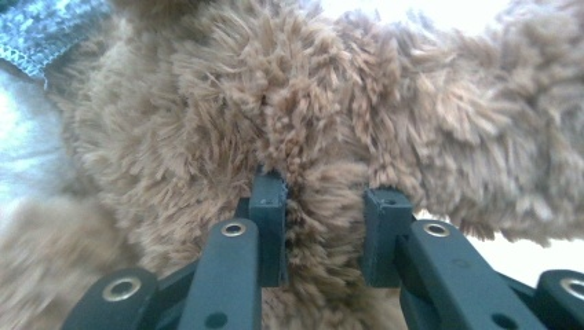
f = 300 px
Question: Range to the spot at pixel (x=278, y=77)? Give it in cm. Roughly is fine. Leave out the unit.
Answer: 9

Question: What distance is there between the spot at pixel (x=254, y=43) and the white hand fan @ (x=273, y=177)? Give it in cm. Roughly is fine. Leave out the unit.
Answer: no white hand fan in this image

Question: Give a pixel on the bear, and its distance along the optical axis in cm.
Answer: (x=289, y=110), 9 cm

